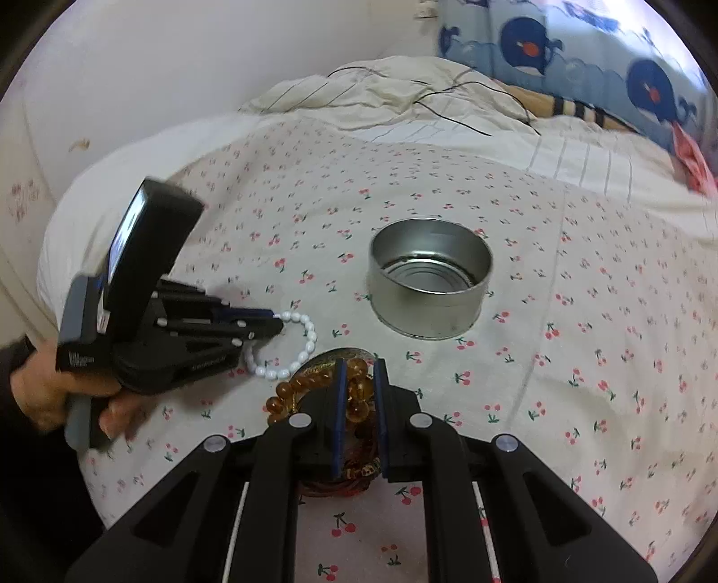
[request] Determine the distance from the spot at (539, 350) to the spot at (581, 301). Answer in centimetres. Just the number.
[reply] 7.9
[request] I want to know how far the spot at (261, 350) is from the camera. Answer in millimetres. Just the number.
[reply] 213
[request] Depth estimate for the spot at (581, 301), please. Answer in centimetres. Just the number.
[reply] 19.1
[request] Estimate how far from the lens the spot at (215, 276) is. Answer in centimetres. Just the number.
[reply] 29.7
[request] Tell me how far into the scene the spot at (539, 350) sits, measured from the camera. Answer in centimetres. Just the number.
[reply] 17.0
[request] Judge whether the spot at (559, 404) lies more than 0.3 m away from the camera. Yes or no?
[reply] No
